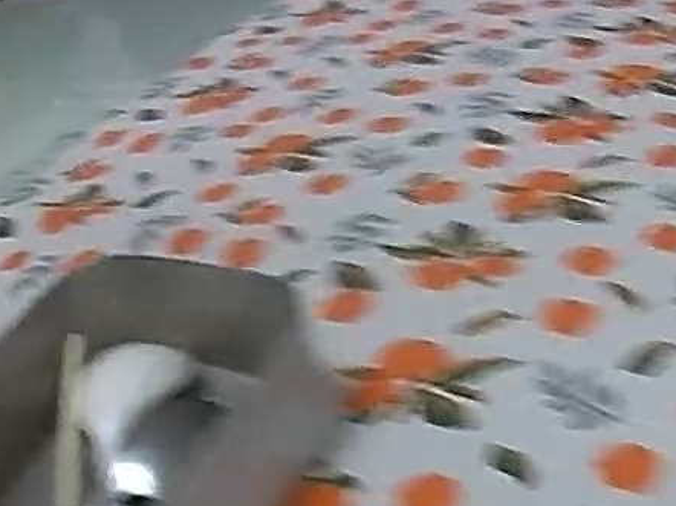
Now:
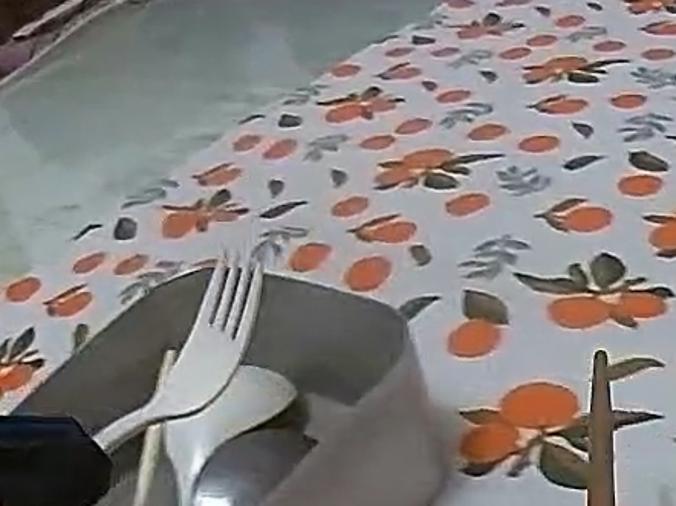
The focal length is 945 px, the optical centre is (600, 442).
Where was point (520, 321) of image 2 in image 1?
[388, 287]
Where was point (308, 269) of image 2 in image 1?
[189, 252]
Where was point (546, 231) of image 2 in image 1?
[403, 204]
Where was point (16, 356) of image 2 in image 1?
out of view
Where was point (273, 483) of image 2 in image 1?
[185, 449]
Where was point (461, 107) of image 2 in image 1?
[312, 94]
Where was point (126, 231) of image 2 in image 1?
[5, 230]
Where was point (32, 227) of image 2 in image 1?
out of view
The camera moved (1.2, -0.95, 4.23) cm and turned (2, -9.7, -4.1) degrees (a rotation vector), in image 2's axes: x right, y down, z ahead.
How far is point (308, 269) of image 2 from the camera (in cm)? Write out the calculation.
Match in image 1: (189, 252)
Lens distortion: too large to triangulate
Depth ≈ 40.4 cm
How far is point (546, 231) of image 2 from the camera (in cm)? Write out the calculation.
Match in image 1: (403, 204)
Lens distortion: too large to triangulate
Depth ≈ 40.8 cm
